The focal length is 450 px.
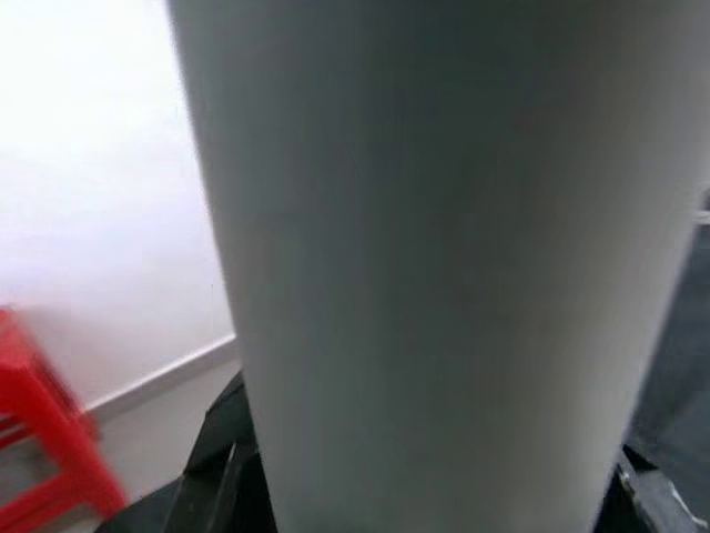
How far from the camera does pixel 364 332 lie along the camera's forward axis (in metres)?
0.05

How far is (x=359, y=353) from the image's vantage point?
1.93 inches

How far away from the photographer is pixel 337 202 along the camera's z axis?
0.04m

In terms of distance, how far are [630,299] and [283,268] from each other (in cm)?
3.6

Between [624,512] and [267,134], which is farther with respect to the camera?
[624,512]

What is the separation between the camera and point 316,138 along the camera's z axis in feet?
0.13

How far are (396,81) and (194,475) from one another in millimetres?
59

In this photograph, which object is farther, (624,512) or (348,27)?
(624,512)

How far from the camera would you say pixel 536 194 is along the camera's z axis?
41mm

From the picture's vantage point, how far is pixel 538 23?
0.117 ft

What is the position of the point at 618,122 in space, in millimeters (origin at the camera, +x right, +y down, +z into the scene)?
(22, -11, 39)

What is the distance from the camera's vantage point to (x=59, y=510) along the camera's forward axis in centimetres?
92.1

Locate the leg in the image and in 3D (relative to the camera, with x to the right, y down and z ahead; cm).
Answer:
(444, 221), at (0.8, -0.3, 4.2)

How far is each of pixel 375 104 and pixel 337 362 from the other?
2.7 centimetres

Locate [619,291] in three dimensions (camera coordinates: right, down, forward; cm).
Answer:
(2.7, 0.4, 4.6)

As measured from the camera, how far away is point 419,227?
0.139 feet
